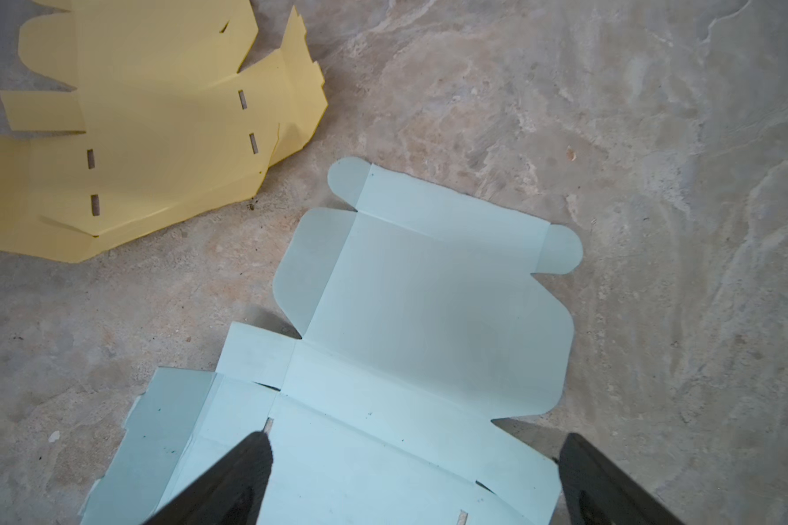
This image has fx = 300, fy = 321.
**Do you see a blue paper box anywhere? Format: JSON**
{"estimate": true}

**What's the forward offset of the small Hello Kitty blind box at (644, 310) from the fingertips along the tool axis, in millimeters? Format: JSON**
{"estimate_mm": null}

